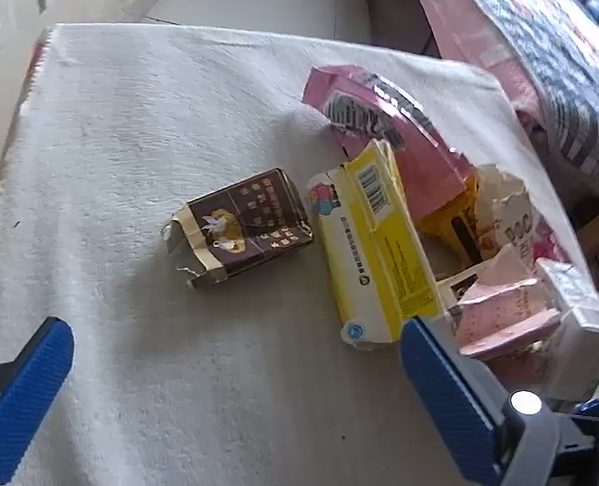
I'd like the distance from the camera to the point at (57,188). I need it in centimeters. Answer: 21.9 centimeters
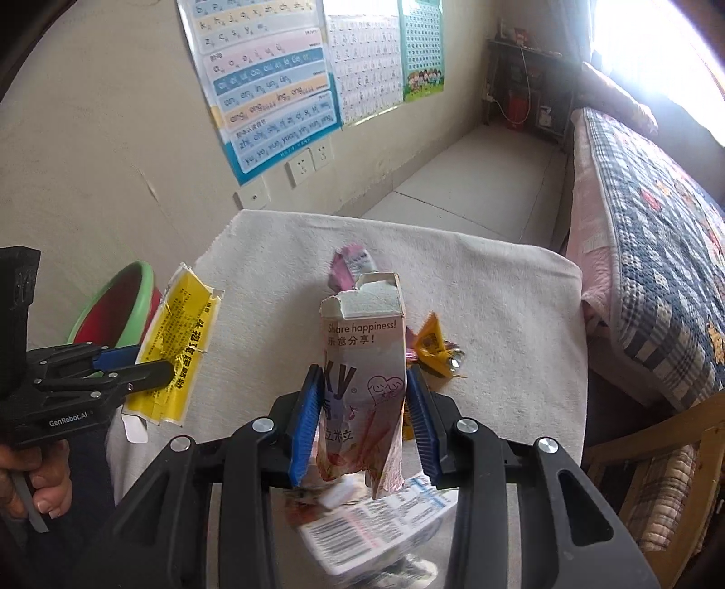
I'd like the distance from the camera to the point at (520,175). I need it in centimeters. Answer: 121.3 centimeters
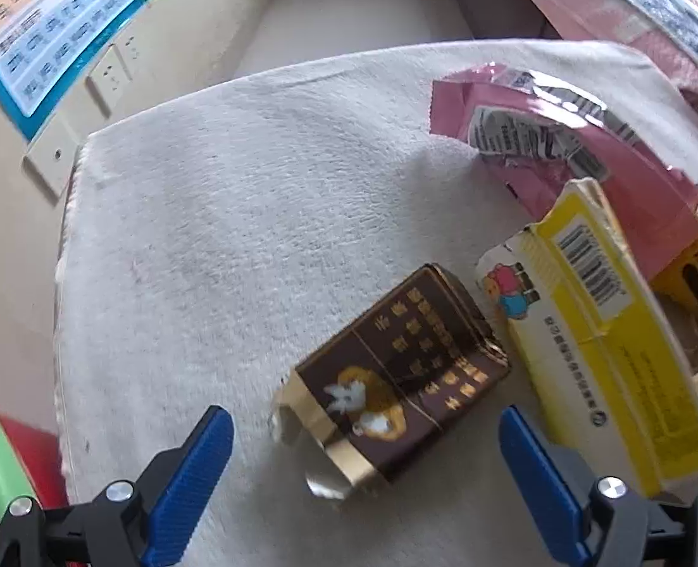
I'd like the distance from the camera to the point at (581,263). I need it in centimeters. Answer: 12.1 centimeters
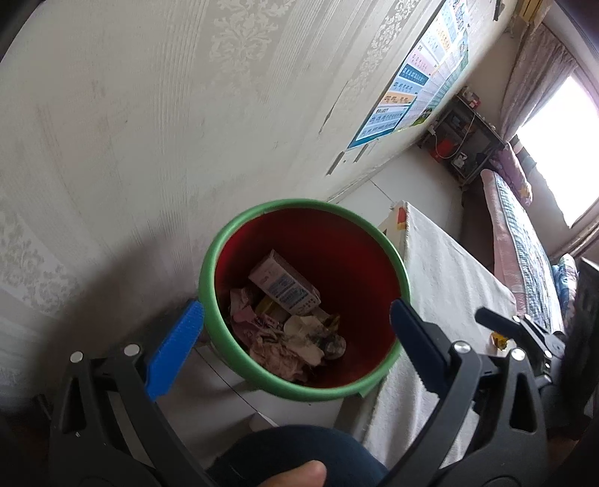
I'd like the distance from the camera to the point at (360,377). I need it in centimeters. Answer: 21.3 centimeters
